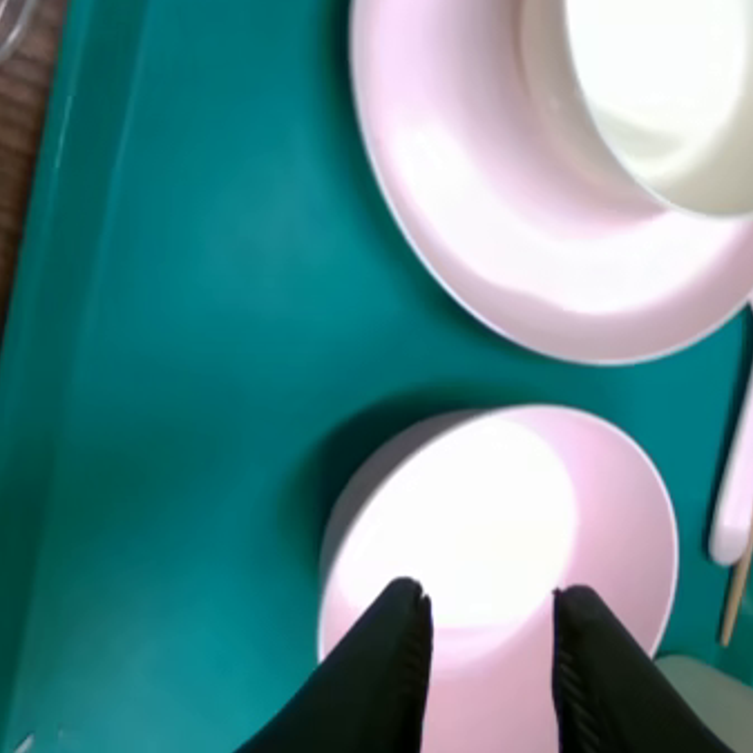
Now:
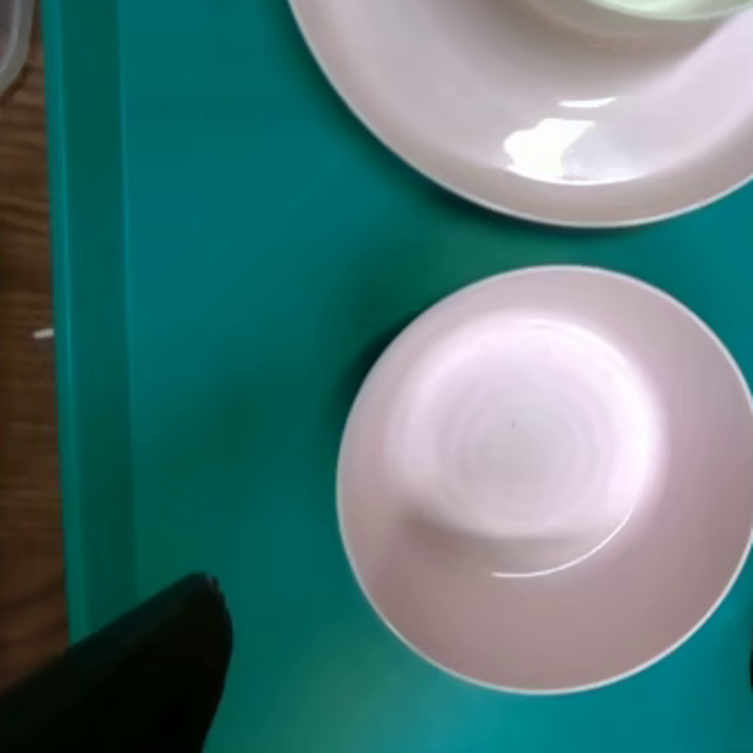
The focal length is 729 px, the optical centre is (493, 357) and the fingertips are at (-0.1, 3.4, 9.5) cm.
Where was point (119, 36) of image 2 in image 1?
[139, 51]
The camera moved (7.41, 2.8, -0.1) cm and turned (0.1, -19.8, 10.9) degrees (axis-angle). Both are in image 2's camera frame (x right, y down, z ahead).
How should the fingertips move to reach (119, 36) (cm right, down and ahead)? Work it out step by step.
Match in image 1: (139, 51)
Lens distortion: small
With the camera's turn undone = (139, 51) rotated by (-0.1, 19.8, -10.9) degrees = (370, 127)
Shift in x = 370 − 119 = 251 px
Pixels from centre = 370 − 493 = -123 px
Depth = (focal length × move right − pixels from centre × move ahead) ÷ shift = (729 × 7.41 − (-123) × (-0.1)) ÷ 251 = (5401.89 − 12.3) ÷ 251 = 5389.59 ÷ 251 = 21.5 cm
Right of the camera ≈ -11.2 cm
Down from the camera ≈ -9.6 cm
From the fingertips = (right, down, depth) − fingertips = (-11.2, -9.6, 21.5) − (-0.1, 3.4, 9.5) = (-11.1, -13.0, 12.0) cm
Between the fingers? no
